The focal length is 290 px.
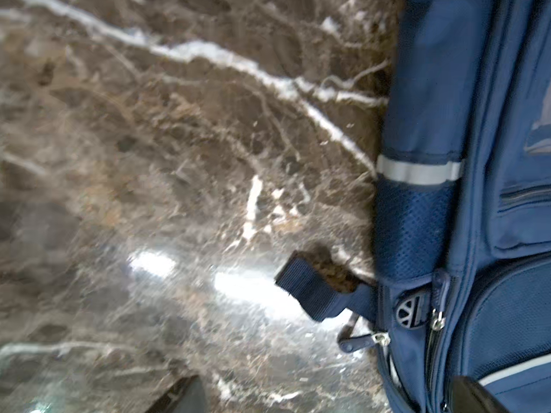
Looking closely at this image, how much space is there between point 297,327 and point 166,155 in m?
0.14

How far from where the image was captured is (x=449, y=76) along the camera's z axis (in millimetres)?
139

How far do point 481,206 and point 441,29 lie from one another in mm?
94

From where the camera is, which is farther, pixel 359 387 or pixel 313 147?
pixel 359 387

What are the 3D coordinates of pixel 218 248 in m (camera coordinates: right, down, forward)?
(-0.034, 0.025, 0.191)

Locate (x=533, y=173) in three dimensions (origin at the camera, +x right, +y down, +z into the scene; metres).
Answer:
(0.158, -0.020, 0.156)

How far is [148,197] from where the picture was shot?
6.98 inches

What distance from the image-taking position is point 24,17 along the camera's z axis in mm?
151

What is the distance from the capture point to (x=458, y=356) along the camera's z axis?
192 mm

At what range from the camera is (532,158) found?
0.15 m

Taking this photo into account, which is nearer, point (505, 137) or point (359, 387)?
point (505, 137)

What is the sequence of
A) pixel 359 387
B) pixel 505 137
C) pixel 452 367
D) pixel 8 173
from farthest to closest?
pixel 359 387 → pixel 452 367 → pixel 8 173 → pixel 505 137

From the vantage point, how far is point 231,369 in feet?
0.71

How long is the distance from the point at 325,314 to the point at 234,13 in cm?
18.6

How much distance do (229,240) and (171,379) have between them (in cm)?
10.4

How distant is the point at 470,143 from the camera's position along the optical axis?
0.15m

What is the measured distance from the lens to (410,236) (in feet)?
0.55

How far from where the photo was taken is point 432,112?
145 millimetres

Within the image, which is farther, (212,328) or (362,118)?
(212,328)

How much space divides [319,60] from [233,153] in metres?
0.07

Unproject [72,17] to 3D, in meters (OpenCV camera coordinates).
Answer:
(-0.088, -0.079, 0.153)

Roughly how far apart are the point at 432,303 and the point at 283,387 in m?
0.14

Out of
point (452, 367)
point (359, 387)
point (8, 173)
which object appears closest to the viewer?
point (8, 173)
